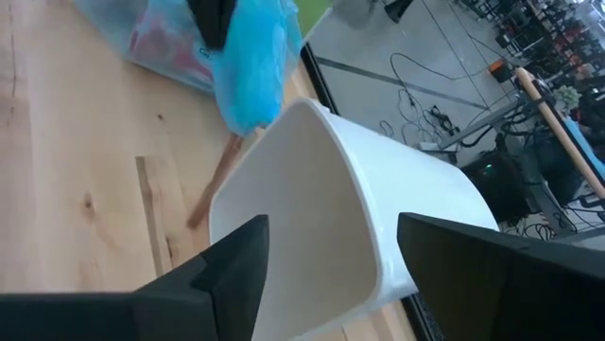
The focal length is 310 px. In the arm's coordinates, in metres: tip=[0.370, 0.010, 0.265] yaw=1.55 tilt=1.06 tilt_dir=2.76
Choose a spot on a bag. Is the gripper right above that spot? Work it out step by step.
Bag: pixel (147, 27)
Going straight down, the gripper lands at: (166, 321)
Error right in the image ≈ -0.116 m
Error up in the image ≈ 0.321 m
Image right, in the arm's axes = (cos(yaw), sin(yaw)) = (cos(1.55), sin(1.55)) = (0.021, 1.000)
Image up, in the arm's axes = (-sin(yaw), cos(yaw)) = (-1.000, 0.021)
Move = error right × image right + error up × image up = -0.116 × (0.021, 1.000) + 0.321 × (-1.000, 0.021) = (-0.323, -0.109) m
Goal = tip + move = (0.370, 0.010) + (-0.323, -0.109) = (0.047, -0.099) m
Distance to move = √((-0.323)² + (-0.109)²) = 0.341 m
Lined up (within 0.02 m)? 0.341 ≥ 0.02, so no
